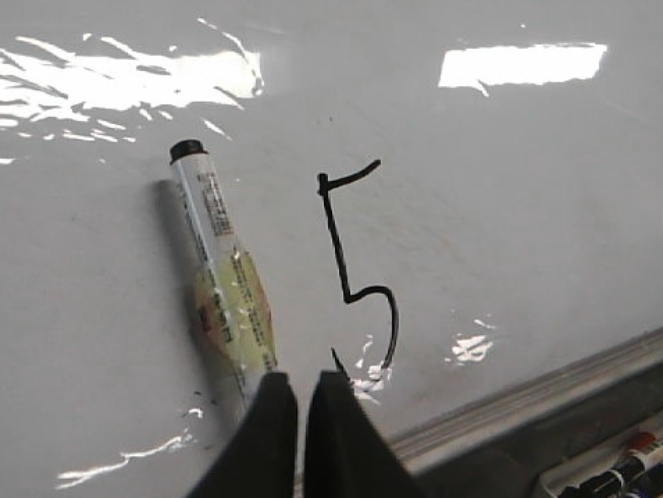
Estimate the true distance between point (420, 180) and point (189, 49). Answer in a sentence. The distance separating point (420, 180) and point (189, 49) is roughly 13.3 centimetres.
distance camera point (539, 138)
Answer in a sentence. Relative to the camera, point (539, 138) sits at a depth of 41.5 centimetres.
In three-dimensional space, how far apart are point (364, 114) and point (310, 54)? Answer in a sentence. The vector from point (364, 114) to point (310, 54) has a length of 4.0 centimetres.
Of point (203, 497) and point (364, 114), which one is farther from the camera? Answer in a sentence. Between point (364, 114) and point (203, 497), the object deeper in the scene is point (364, 114).
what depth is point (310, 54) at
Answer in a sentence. Point (310, 54) appears at a camera distance of 33.5 centimetres.
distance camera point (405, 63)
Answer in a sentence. Point (405, 63) lies at roughly 36.9 centimetres from the camera.
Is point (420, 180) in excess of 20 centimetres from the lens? yes
